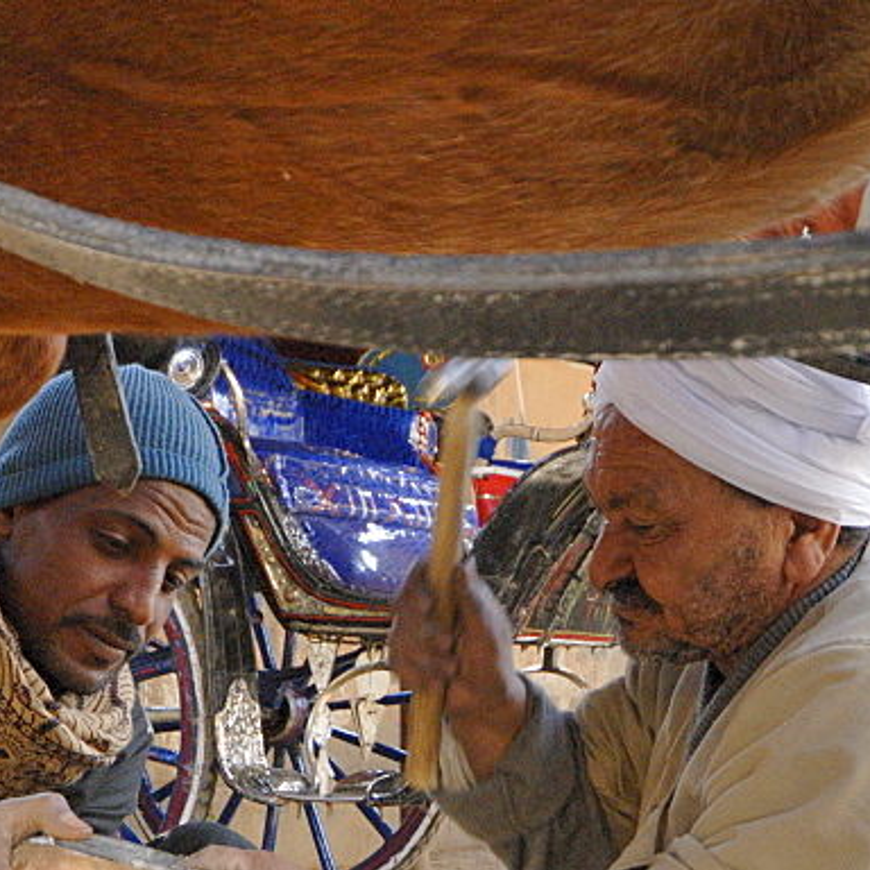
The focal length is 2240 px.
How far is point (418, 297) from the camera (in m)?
0.960
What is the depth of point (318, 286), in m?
0.969
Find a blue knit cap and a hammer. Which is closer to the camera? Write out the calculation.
Blue knit cap: pixel (66, 449), depth ≈ 189.5 cm
Hammer: pixel (442, 540), depth ≈ 171.3 cm
Comparison: 171.3 < 189.5
Closer to the camera: hammer
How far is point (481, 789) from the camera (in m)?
1.792
